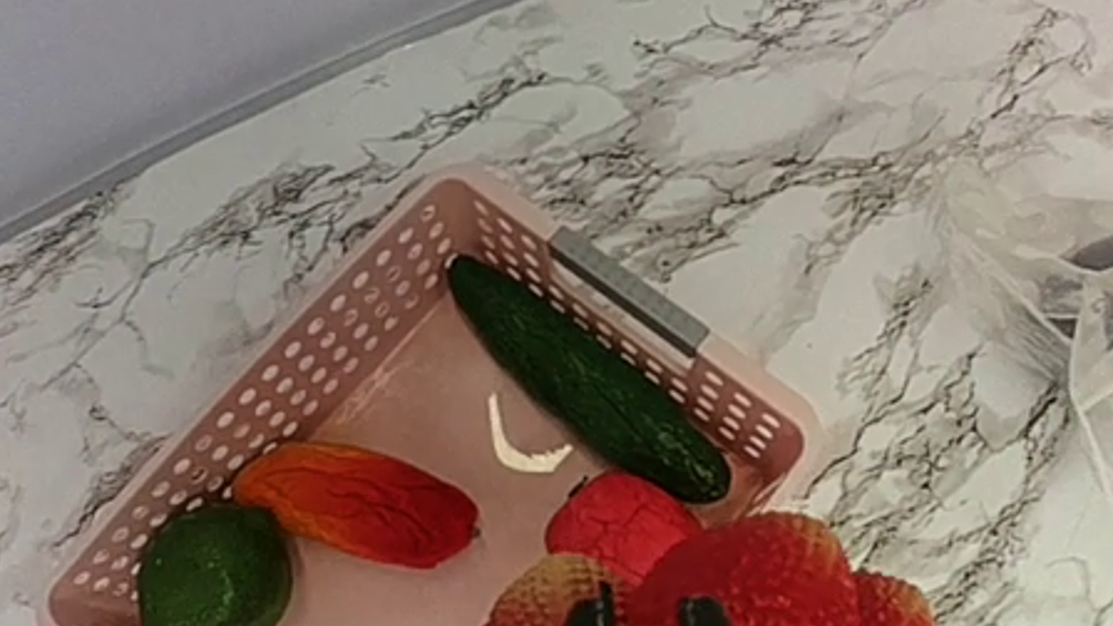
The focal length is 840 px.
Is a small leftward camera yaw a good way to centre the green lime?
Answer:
yes
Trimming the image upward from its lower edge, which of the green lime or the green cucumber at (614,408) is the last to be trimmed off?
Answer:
the green cucumber
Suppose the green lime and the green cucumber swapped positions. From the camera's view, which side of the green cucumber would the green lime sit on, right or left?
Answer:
right
